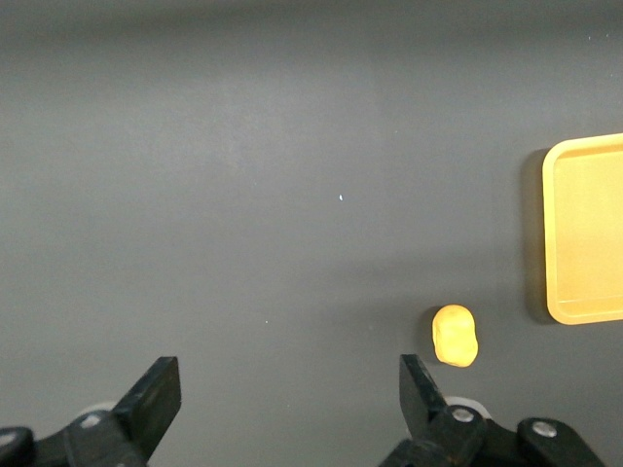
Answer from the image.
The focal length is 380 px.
Find the distance between the surface at (128, 322) and the camera. In cm, please. Leave out the unit. -> 58.8
what is distance of the surface at (414, 272) to the camera
In cm, please. Leave out the unit. -> 56.8
Looking at this photo, what's the depth of the surface at (202, 95)? In cm, please. Leave out the unit. -> 53.8
